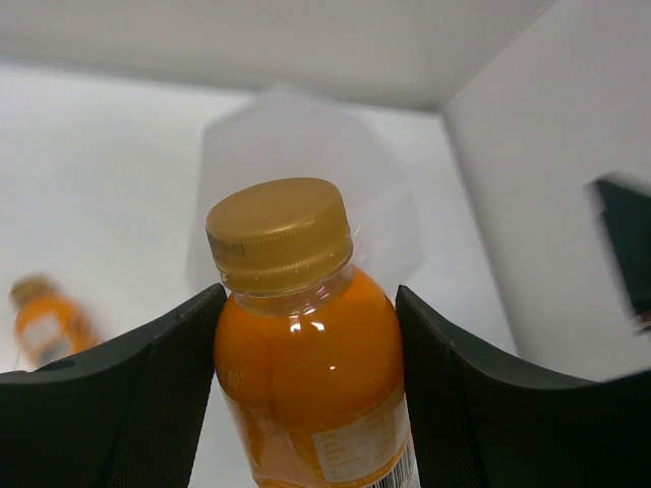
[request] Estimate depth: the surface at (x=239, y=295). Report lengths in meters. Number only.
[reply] 0.116
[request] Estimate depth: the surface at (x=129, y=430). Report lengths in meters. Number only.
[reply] 0.074
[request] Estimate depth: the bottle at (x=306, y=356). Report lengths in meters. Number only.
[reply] 0.108
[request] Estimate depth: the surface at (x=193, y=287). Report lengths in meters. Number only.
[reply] 0.549
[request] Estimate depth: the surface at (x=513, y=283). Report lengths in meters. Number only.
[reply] 0.801
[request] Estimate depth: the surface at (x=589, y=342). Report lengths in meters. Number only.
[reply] 0.677
